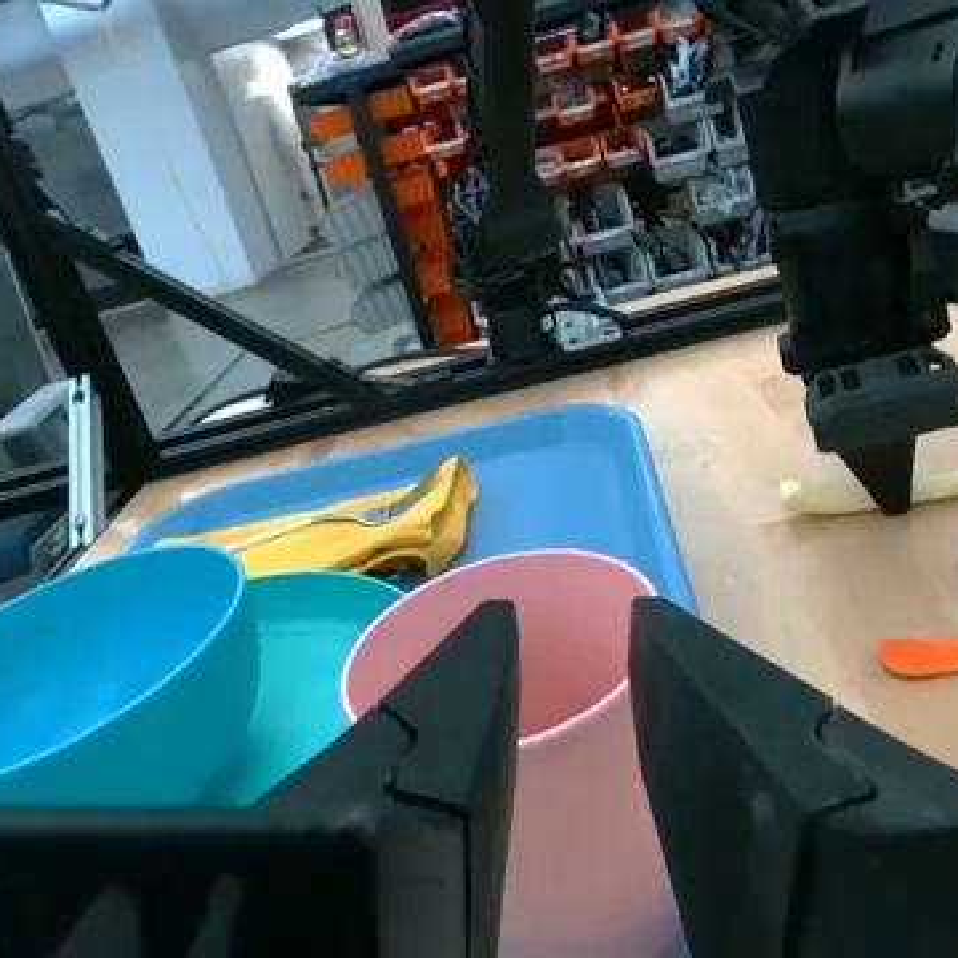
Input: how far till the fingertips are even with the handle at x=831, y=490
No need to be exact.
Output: 12 in.
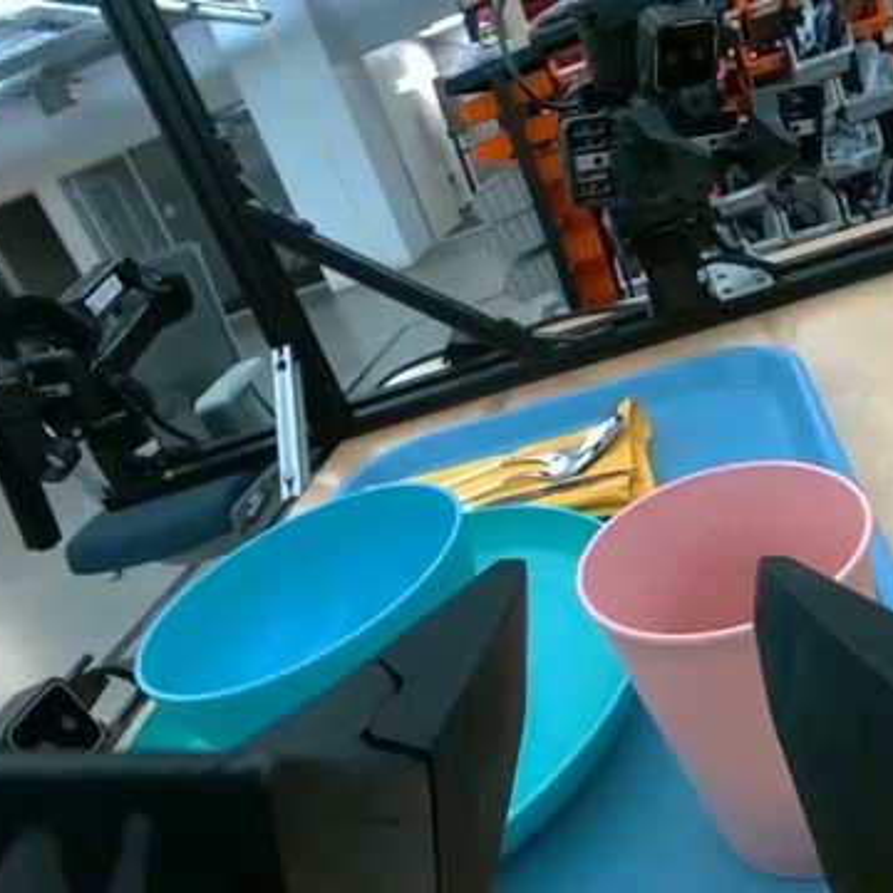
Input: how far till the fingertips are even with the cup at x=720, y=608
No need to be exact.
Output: 5 in.
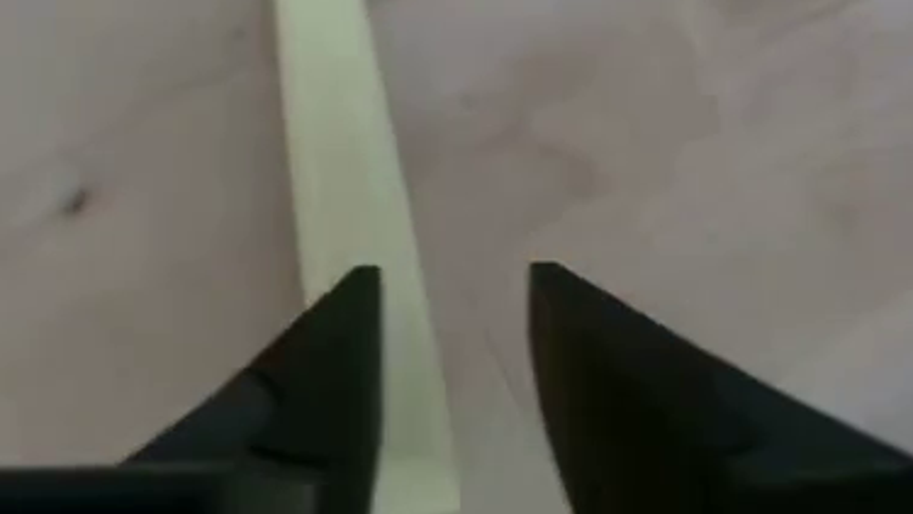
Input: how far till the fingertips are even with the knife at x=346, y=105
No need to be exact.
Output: 1 in.
